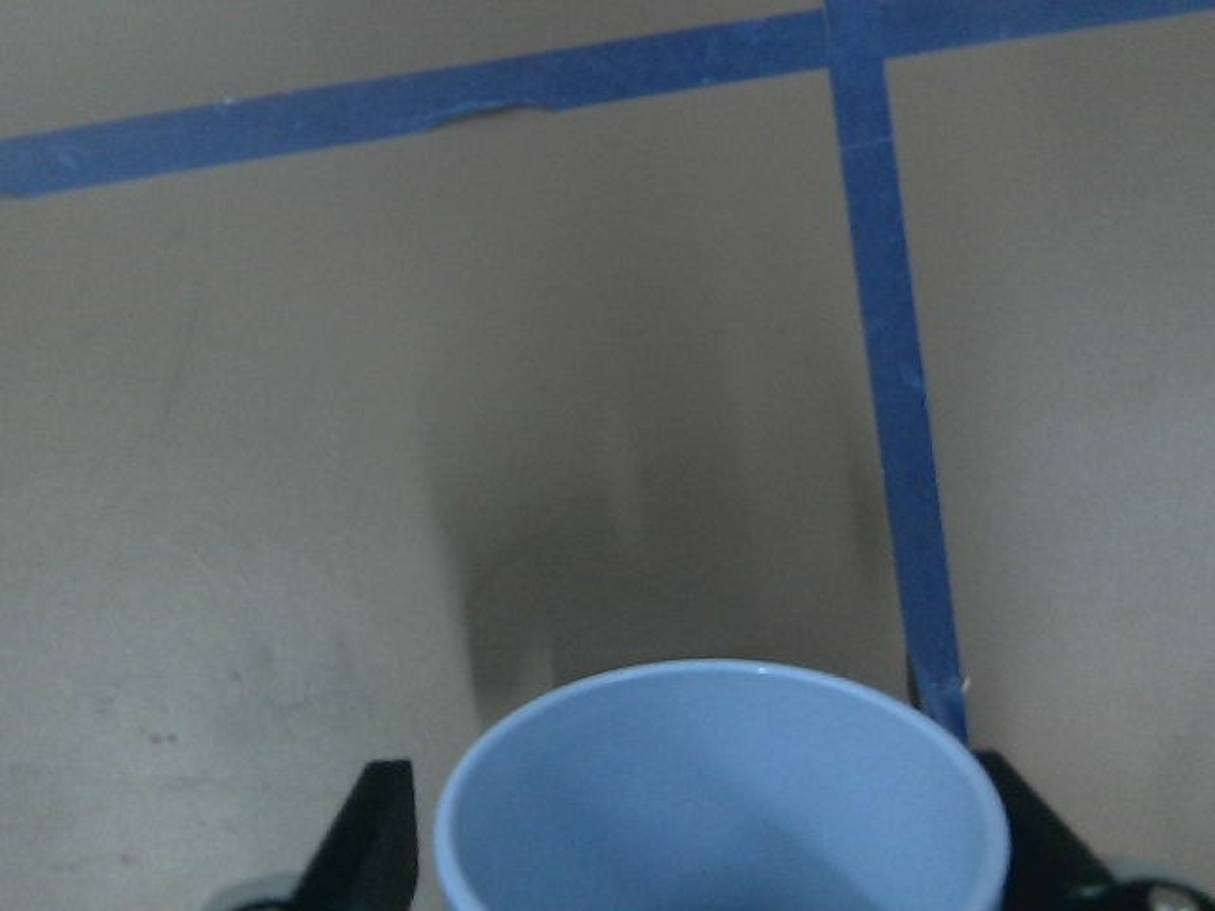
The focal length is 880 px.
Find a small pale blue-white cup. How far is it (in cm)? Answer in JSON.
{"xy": [676, 786], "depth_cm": 15.6}
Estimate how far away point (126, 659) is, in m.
0.159
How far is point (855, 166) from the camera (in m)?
0.156
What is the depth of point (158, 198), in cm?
14.9
